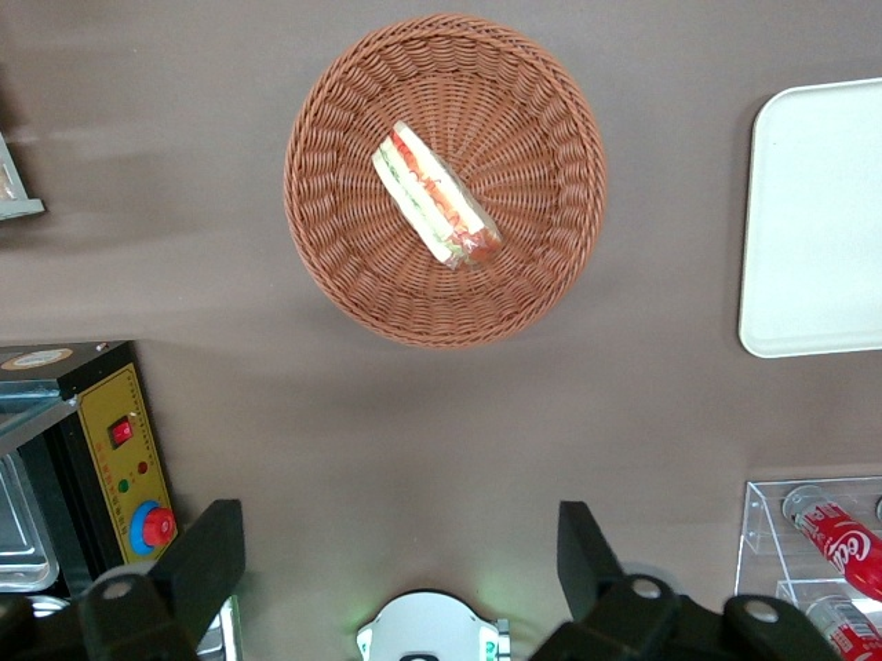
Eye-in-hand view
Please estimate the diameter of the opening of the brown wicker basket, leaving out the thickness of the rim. 274 mm
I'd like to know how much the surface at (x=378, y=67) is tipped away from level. 60 deg
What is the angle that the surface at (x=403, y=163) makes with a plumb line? 45 deg
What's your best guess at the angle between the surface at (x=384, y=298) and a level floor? 56 deg
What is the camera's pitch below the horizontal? 72 deg
